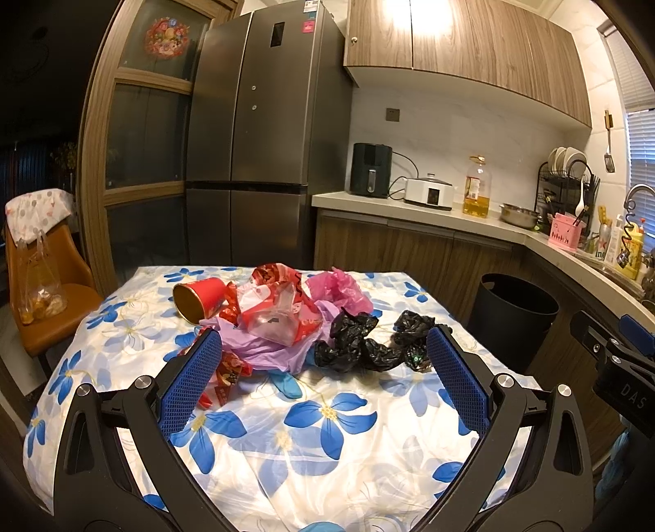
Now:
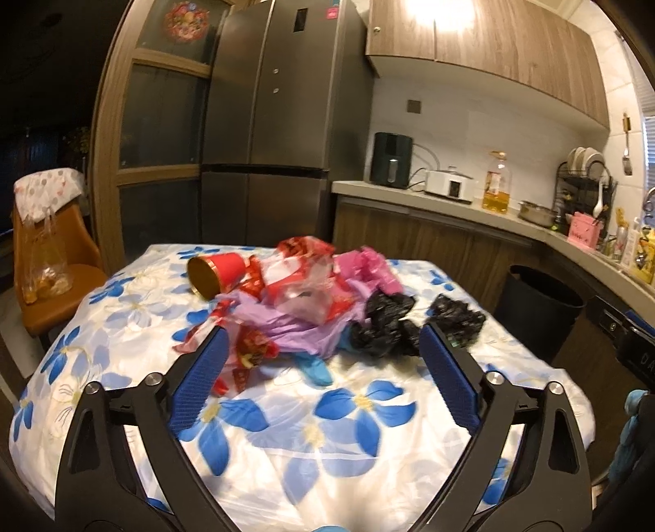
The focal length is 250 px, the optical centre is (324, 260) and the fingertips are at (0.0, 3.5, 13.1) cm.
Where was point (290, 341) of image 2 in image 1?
[263, 361]
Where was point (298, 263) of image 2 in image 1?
[269, 291]
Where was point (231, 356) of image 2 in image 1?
[212, 376]
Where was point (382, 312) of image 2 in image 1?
[345, 332]
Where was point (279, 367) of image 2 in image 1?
[255, 383]
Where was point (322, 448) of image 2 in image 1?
[290, 452]
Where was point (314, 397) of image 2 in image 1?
[285, 408]
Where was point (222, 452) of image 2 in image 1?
[209, 455]
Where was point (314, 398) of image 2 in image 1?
[284, 409]
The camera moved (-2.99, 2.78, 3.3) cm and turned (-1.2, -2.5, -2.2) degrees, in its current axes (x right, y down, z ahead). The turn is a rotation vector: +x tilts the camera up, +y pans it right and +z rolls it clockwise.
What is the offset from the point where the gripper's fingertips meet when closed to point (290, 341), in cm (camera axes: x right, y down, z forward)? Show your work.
In image 1: (263, 361)
Lens distortion: too large to triangulate
Depth by eye: about 25.0 cm
Right of the camera: about -3.6 cm
Down from the camera: about 8.5 cm
Offset = (right, down, depth) - fingertips = (-3.6, 8.5, 25.0) - (0.0, 3.5, 13.1) = (-3.6, 5.0, 11.9) cm
If I closed now, would that point be between the fingertips? no
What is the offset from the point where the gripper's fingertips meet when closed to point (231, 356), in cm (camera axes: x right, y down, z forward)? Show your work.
In image 1: (212, 376)
Lens distortion: too large to triangulate
Depth by eye: about 19.7 cm
Right of the camera: about -8.2 cm
Down from the camera: about 8.4 cm
Offset = (right, down, depth) - fingertips = (-8.2, 8.4, 19.7) - (0.0, 3.5, 13.1) = (-8.2, 4.9, 6.6) cm
If I closed now, would that point be between the fingertips? no
